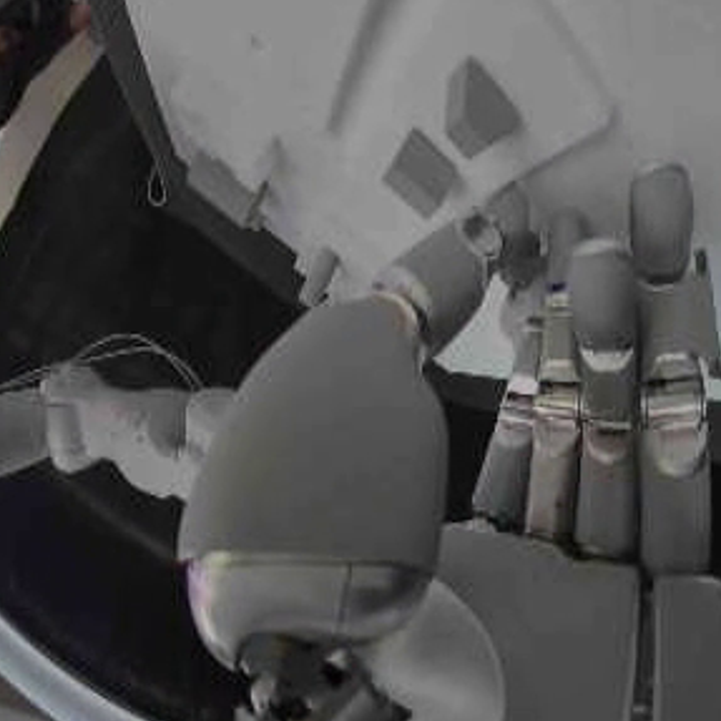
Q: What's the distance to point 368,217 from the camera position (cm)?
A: 19.2 centimetres
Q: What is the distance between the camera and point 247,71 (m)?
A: 0.142 metres
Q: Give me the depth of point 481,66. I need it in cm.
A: 7.3 centimetres
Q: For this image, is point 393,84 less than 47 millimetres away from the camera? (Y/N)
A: N
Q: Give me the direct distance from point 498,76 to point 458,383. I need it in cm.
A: 37.5 centimetres
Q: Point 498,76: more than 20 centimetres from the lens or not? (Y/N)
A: N
